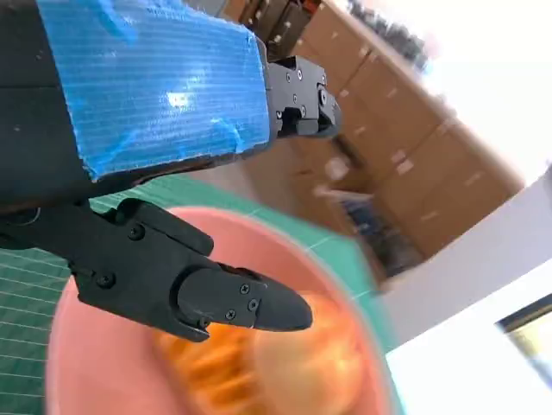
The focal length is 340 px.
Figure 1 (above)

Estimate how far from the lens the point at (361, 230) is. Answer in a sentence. Relative to the camera, the point at (361, 230) sits at a depth of 63 inches.
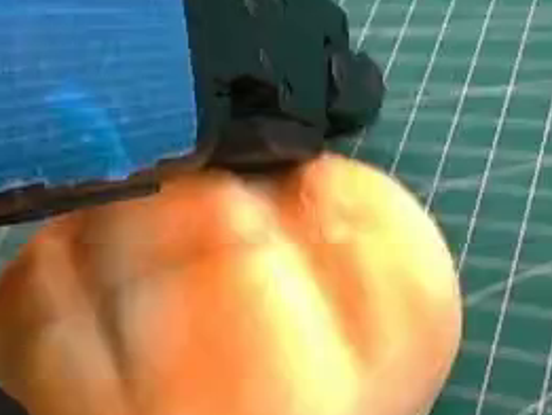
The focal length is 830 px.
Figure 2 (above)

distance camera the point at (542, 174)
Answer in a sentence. Looking through the camera, the point at (542, 174) is about 7 inches away.
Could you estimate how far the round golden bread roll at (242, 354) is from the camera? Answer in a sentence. The range from the camera to the round golden bread roll at (242, 354) is 4 inches.
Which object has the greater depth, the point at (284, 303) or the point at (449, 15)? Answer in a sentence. In this photo, of the point at (284, 303) and the point at (449, 15), the more distant one is the point at (449, 15).
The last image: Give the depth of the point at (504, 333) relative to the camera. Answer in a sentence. The camera is separated from the point at (504, 333) by 6 inches.
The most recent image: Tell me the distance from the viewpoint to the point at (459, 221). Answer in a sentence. The picture puts the point at (459, 221) at a depth of 7 inches.
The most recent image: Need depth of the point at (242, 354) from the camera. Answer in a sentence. In camera coordinates, the point at (242, 354) has a depth of 4 inches.
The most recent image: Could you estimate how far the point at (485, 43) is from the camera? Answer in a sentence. Looking through the camera, the point at (485, 43) is about 8 inches away.
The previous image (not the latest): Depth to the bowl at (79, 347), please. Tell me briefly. The bowl at (79, 347) sits 6 inches from the camera.
